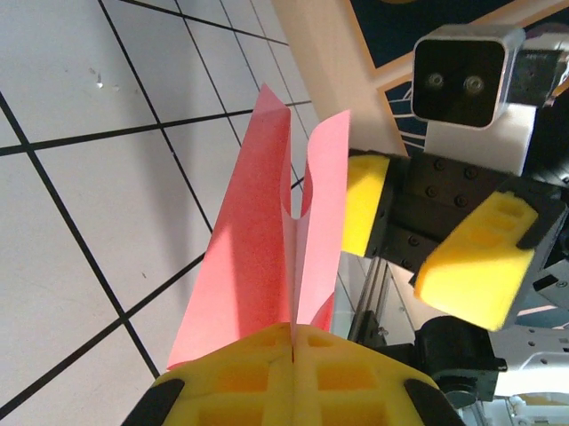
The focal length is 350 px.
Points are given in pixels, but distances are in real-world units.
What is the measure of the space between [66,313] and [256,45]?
1.355 ft

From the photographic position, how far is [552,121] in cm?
20.8

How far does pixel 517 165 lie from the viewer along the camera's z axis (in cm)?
17.3

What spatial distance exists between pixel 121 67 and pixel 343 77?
1.560 feet

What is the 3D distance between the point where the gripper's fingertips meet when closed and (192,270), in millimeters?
165

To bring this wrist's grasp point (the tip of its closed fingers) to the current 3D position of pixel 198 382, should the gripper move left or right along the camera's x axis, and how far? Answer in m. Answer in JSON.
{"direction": "left", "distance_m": 0.017}

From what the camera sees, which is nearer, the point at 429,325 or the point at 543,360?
the point at 543,360

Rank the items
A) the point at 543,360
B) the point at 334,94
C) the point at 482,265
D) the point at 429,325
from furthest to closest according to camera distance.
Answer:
the point at 334,94 > the point at 429,325 > the point at 543,360 > the point at 482,265

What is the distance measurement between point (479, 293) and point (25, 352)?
18.3 cm

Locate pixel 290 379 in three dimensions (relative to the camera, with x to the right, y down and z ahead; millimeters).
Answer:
(1, 30, 65)

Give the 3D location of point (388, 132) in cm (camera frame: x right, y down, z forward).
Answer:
(19.4, -15.1, 64.2)

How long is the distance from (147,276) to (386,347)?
0.33m

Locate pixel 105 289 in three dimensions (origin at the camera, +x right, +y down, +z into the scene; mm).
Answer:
(-95, 40, 186)

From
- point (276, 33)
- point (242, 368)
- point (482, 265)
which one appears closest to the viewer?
point (242, 368)

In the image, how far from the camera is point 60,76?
0.20 m

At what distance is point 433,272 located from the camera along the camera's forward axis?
0.12 metres

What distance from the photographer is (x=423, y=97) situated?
168 millimetres

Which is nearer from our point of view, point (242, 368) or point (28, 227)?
point (242, 368)

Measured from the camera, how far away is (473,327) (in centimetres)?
38.4

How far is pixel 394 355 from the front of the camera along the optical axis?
0.41 metres

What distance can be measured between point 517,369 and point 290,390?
0.38m

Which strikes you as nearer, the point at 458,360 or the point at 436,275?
the point at 436,275

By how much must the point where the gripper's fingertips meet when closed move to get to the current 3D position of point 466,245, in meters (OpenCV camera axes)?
(0.065, -0.023, 0.033)

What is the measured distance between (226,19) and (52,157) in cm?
30.7

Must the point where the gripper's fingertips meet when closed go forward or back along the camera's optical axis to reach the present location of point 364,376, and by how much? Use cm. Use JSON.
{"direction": "back", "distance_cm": 2.4}

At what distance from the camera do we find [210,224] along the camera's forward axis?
0.28m

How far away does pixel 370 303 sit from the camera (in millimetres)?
551
